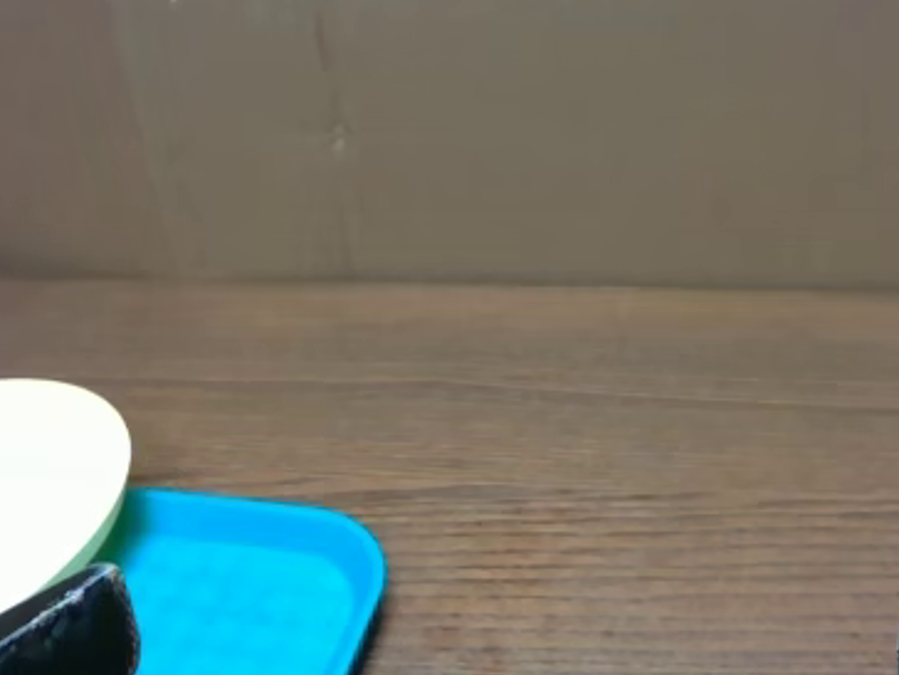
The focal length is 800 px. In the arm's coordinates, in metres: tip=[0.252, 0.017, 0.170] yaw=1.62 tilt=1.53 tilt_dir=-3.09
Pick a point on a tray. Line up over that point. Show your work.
Tray: at (265, 592)
Spot straight below the gripper: below the image
Error right in the image ≈ -0.109 m
Error up in the image ≈ 0.181 m
Image right, in the arm's axes = (cos(yaw), sin(yaw)) = (cos(1.62), sin(1.62)) = (-0.049, 0.999)
Image up, in the arm's axes = (-sin(yaw), cos(yaw)) = (-0.999, -0.049)
Move = error right × image right + error up × image up = -0.109 × (-0.049, 0.999) + 0.181 × (-0.999, -0.049) = (-0.175, -0.118) m
New position = tip + move = (0.252, 0.017) + (-0.175, -0.118) = (0.077, -0.101) m
Distance to move = √((-0.175)² + (-0.118)²) = 0.211 m
Already lined up (within 0.02 m)? 0.211 ≥ 0.02, so no
